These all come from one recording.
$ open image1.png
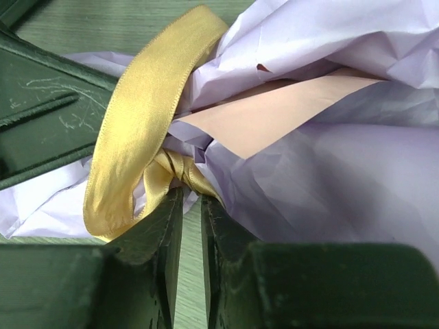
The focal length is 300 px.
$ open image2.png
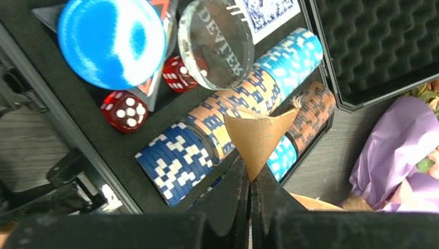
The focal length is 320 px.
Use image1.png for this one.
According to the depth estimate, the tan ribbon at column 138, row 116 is 11.6 cm from the camera.
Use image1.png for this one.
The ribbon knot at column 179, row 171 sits 13.9 cm from the camera.
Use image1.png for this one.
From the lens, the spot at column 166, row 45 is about 12.4 cm away.
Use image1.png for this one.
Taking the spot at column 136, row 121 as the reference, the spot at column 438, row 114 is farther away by 4.1 cm.
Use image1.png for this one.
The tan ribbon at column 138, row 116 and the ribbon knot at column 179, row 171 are 3.5 cm apart.
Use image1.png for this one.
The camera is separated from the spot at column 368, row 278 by 3.4 cm.
